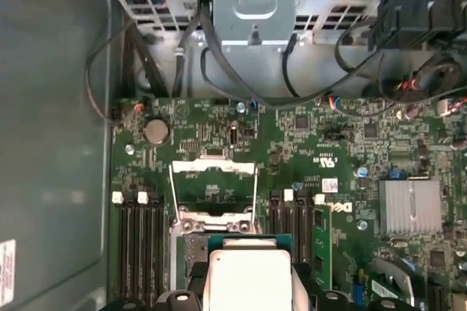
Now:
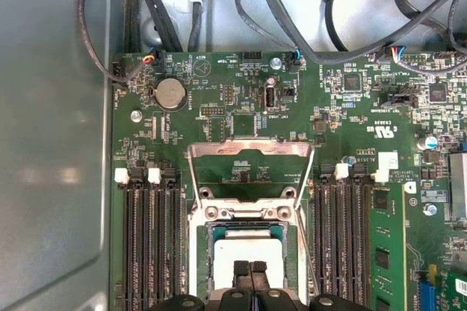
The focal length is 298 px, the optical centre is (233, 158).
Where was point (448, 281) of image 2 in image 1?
[368, 282]
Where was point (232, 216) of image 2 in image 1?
[204, 229]
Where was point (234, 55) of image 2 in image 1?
[208, 100]
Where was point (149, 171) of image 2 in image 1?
[139, 194]
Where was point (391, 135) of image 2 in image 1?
[333, 165]
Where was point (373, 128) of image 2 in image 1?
[318, 159]
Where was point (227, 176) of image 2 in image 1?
[201, 197]
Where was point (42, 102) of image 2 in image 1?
[59, 150]
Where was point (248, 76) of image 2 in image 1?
[218, 117]
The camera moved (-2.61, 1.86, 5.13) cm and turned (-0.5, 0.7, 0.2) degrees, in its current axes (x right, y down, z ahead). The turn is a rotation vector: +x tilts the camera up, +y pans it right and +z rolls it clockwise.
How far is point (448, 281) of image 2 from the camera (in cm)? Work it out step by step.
In image 1: (368, 282)
Lens distortion: small
Without the rotation = (368, 282) rotated by (0.5, -0.7, -0.2) degrees = (364, 278)
Shift in x = 364 − 448 = -84 px
Pixels from centre = 364 − 233 = 131 px
Depth = (focal length × move right − pixels from centre × move ahead) ÷ shift = (298 × (-2.61) − 131 × 5.13) ÷ (-84) = (-777.78 − 672.03) ÷ (-84) = -1449.81 ÷ (-84) = 17.3 cm
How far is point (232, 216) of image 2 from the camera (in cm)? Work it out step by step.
In image 1: (204, 229)
Lens distortion: small
Without the rotation = (204, 229) rotated by (0.5, -0.7, -0.2) degrees = (201, 226)
Shift in x = 201 − 232 = -31 px
Pixels from centre = 201 − 233 = -32 px
Depth = (focal length × move right − pixels from centre × move ahead) ÷ shift = (298 × (-2.61) − (-32) × 5.13) ÷ (-31) = (-777.78 − (-164.16)) ÷ (-31) = -613.62 ÷ (-31) = 19.8 cm
